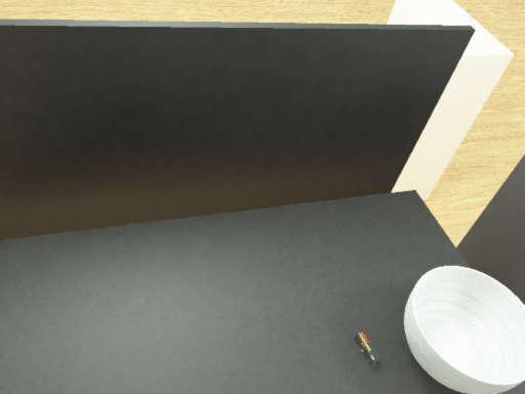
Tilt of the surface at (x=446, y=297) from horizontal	58 degrees
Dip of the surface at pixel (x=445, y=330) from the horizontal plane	0 degrees
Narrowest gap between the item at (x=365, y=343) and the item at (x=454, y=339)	0.058 metres
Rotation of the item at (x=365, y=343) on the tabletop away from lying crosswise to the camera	65 degrees
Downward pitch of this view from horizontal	45 degrees
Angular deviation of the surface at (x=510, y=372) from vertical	27 degrees
